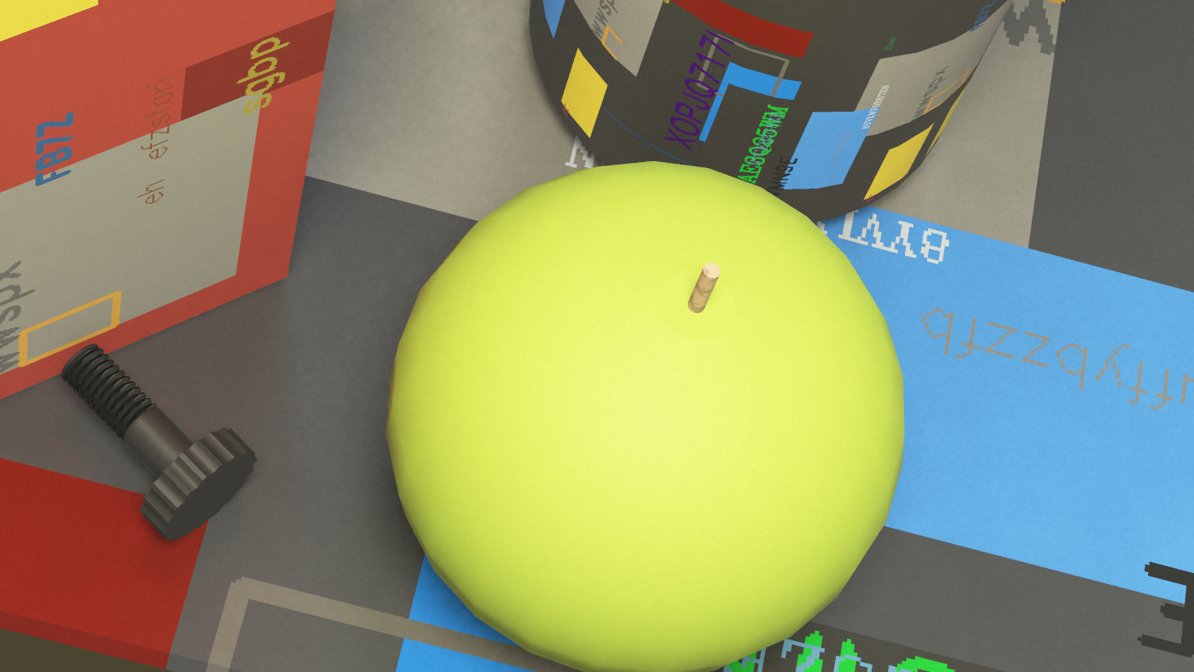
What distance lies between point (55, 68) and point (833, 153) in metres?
0.145

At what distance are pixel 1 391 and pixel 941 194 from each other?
0.555 ft

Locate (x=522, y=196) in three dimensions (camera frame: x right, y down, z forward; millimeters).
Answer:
(-11, -21, 426)

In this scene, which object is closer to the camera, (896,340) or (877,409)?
(877,409)

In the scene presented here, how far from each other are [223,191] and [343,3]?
0.078 meters

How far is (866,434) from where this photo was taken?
0.409 metres

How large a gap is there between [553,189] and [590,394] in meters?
0.039

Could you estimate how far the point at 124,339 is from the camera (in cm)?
45.9

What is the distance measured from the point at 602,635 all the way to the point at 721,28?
0.326 ft

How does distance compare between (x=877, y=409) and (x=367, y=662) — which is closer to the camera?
(x=877, y=409)

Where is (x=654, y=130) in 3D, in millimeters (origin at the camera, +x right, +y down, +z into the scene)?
(10, -34, 473)

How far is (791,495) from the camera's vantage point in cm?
40.1

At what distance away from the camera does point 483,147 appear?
0.493 meters

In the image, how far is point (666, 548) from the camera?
1.303ft

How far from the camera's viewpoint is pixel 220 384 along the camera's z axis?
462mm

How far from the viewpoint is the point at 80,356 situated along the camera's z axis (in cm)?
44.6

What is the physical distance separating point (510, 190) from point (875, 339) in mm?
96

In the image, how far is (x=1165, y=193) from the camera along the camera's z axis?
51.5cm

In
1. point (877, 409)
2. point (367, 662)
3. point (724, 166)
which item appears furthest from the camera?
point (724, 166)

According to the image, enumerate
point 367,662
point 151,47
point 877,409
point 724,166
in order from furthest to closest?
1. point 724,166
2. point 367,662
3. point 877,409
4. point 151,47

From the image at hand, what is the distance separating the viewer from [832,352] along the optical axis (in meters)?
0.407

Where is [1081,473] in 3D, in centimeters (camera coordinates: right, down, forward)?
(8.3, 2.4, 48.4)
